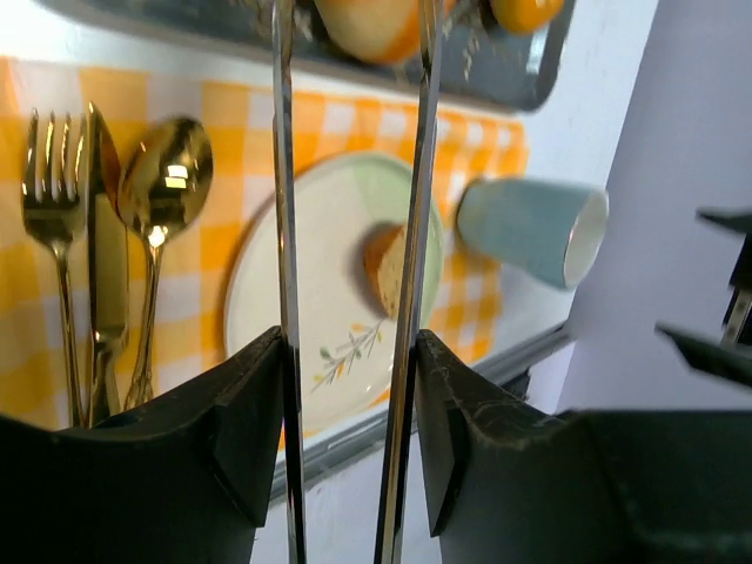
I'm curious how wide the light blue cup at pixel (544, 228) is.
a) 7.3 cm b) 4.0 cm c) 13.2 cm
a) 7.3 cm
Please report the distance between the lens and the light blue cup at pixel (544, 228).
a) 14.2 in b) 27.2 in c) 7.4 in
a) 14.2 in
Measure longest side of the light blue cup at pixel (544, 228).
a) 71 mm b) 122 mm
b) 122 mm
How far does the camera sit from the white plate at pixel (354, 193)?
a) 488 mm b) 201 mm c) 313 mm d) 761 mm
c) 313 mm
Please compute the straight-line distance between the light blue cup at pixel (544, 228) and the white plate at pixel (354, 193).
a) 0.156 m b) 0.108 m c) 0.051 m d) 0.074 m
a) 0.156 m
